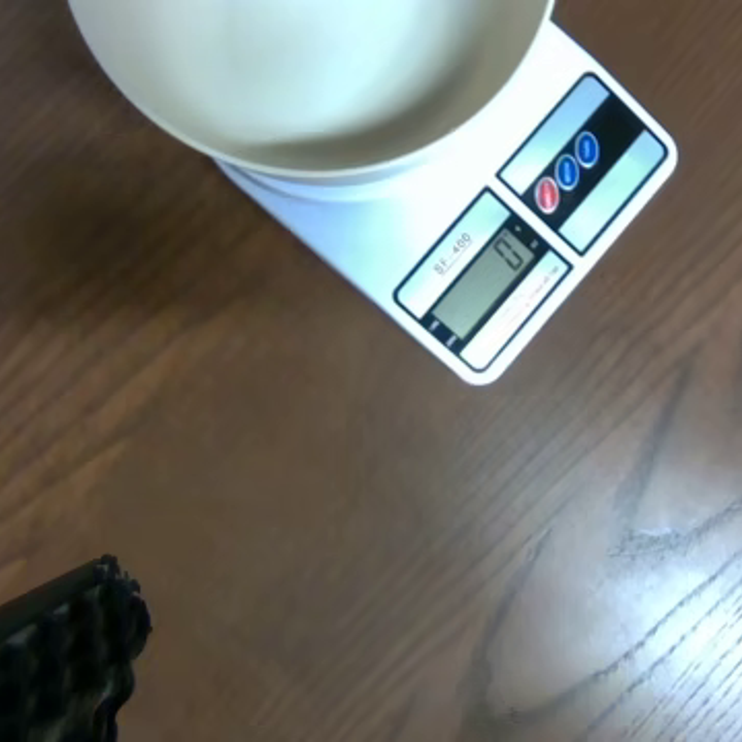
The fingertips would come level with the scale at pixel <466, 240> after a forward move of 23 cm.
